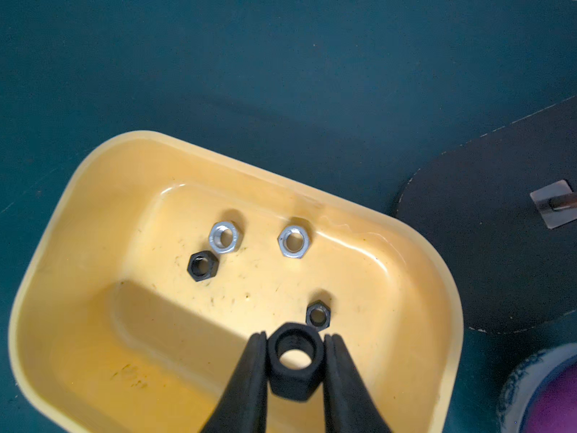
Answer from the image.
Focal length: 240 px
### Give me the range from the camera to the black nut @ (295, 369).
0.078m

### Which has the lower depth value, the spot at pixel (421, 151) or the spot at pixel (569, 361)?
the spot at pixel (569, 361)

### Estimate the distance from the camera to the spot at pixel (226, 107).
0.235m

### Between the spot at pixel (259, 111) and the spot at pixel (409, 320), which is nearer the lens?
the spot at pixel (409, 320)

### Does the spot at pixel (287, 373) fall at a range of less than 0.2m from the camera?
yes

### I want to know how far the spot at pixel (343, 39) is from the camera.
0.232m

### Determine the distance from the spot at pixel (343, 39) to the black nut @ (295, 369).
0.261m

